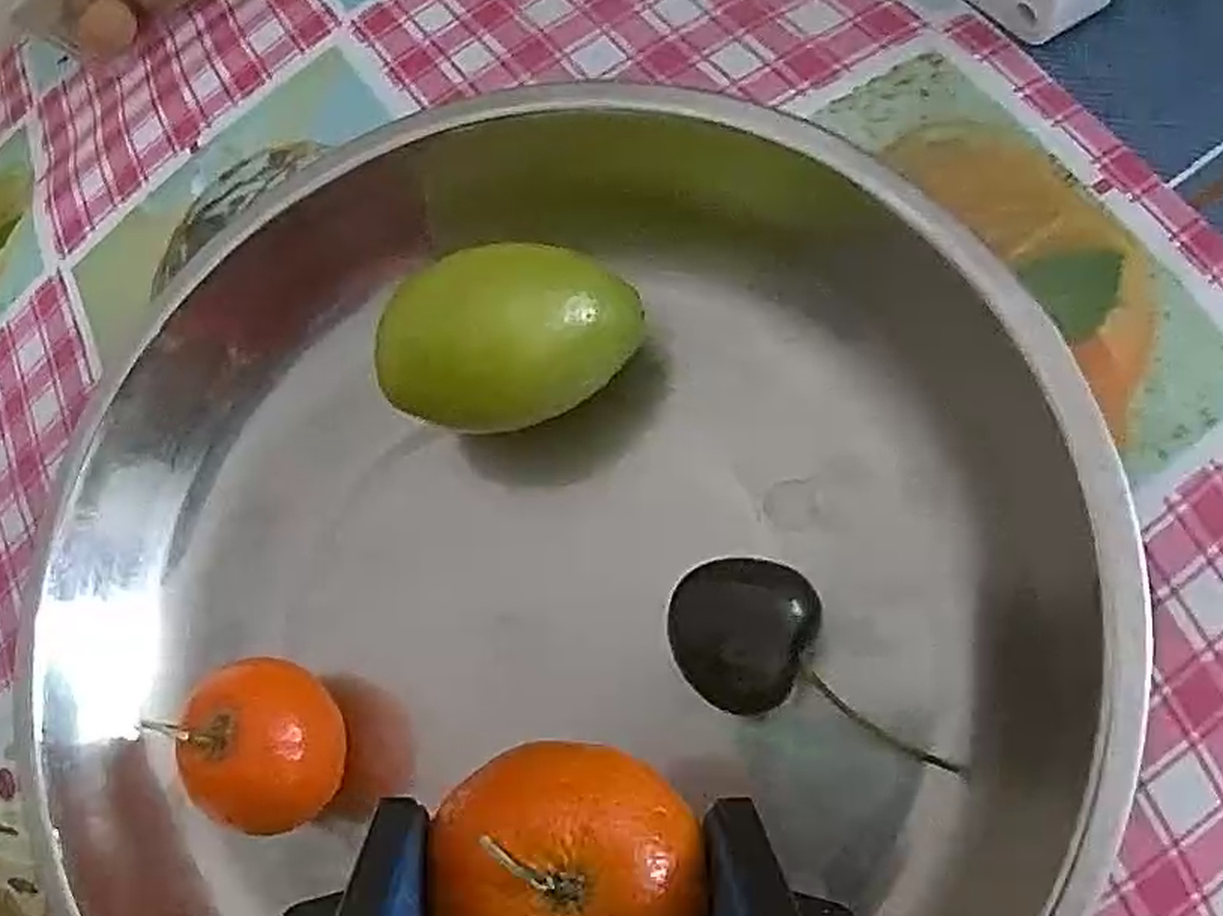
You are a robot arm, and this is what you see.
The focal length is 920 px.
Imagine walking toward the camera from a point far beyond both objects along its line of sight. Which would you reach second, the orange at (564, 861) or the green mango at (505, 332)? the orange
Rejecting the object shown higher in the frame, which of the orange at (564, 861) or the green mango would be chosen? the orange
